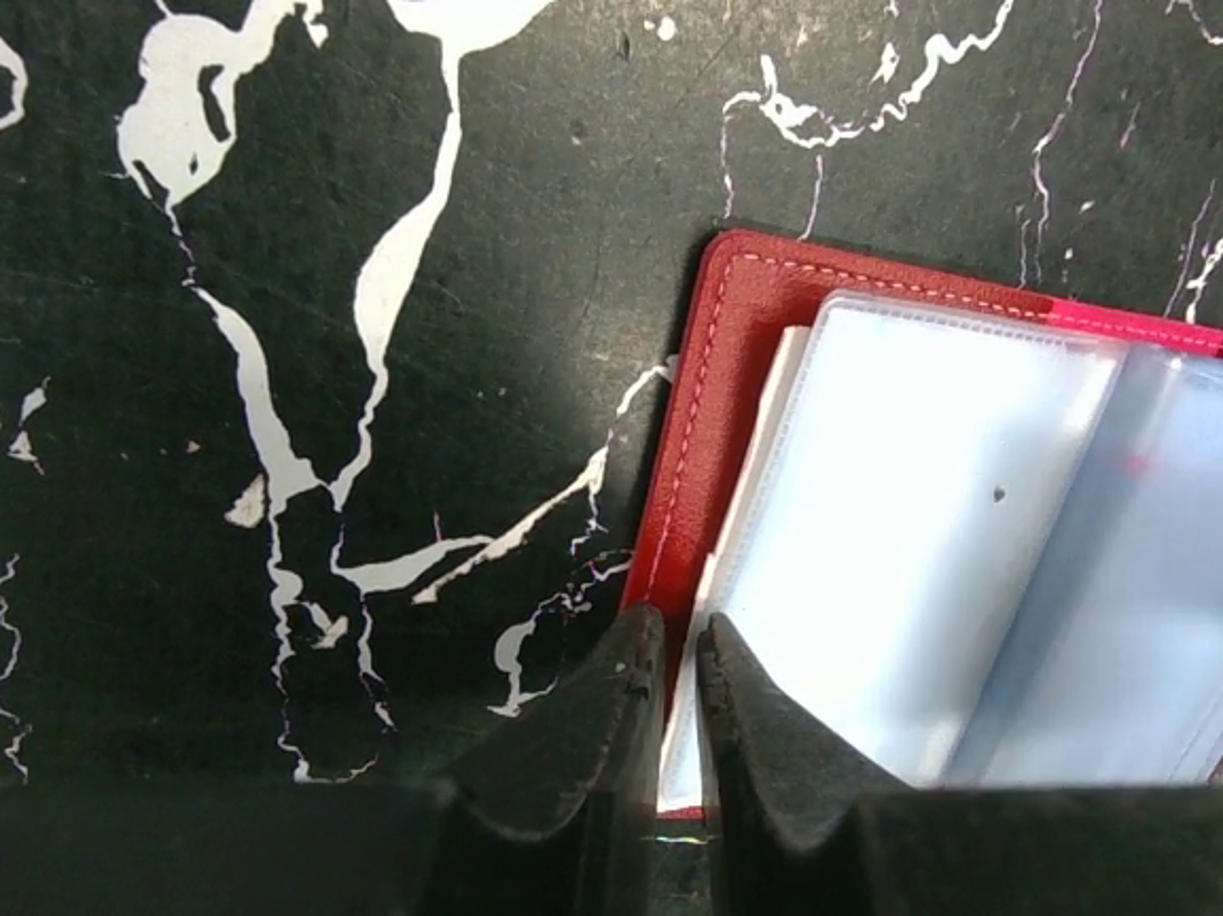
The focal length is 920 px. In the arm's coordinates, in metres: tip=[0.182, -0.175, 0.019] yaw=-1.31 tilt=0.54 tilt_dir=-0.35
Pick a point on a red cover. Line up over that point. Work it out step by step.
Red cover: at (770, 276)
Spot straight below the gripper: (665, 611)
Error right in the image: about 0.014 m
Error up in the image: about 0.055 m
Image right, in the arm's axes = (cos(yaw), sin(yaw)) = (cos(-1.31), sin(-1.31)) = (0.258, -0.966)
Image up, in the arm's axes = (-sin(yaw), cos(yaw)) = (0.966, 0.258)
Move = error right * image right + error up * image up = 0.014 * (0.258, -0.966) + 0.055 * (0.966, 0.258) = (0.057, 0.001) m
Target = tip + move = (0.182, -0.175) + (0.057, 0.001) = (0.239, -0.174) m
Distance to move = sqrt(0.057^2 + 0.001^2) = 0.057 m
Lined up before moving (within 0.02 m)? 0.057 >= 0.02, so no
